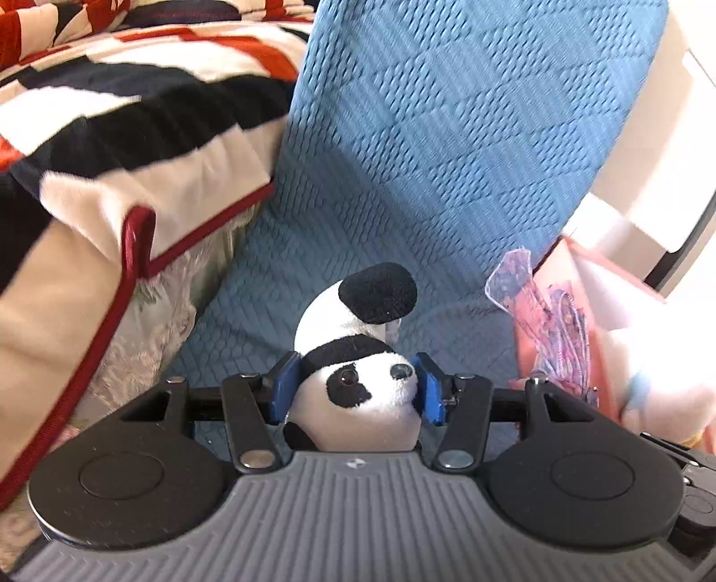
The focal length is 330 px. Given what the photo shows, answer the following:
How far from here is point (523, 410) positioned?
0.279 feet

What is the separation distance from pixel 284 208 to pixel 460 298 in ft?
0.77

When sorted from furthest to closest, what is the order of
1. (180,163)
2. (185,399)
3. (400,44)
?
(400,44) → (180,163) → (185,399)

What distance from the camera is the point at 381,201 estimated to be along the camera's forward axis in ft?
1.26

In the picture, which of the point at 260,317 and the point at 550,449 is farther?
the point at 260,317

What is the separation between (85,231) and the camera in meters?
0.14

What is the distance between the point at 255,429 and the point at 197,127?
0.25 meters

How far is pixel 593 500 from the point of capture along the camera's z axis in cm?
4.1

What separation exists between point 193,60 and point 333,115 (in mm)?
171

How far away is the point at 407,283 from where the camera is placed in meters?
0.15

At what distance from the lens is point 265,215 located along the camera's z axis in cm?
39.1

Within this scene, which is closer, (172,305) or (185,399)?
(185,399)

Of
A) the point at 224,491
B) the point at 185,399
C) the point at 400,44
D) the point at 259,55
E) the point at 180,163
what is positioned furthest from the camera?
the point at 259,55

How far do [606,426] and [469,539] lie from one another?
0.05m

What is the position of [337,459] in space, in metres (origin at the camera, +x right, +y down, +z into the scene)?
(-0.004, 0.035, 0.062)

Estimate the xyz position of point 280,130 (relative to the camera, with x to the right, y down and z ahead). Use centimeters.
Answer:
(-8.5, -16.5, 33.7)

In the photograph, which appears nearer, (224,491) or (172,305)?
(224,491)

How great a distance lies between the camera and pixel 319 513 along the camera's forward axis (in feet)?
0.15

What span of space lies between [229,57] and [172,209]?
0.22 metres

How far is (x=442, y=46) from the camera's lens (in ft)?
0.88

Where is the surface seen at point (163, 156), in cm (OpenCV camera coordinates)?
(-14.1, -9.1, 20.3)

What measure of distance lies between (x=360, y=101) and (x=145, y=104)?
0.21 m

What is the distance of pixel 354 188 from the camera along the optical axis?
0.38 meters
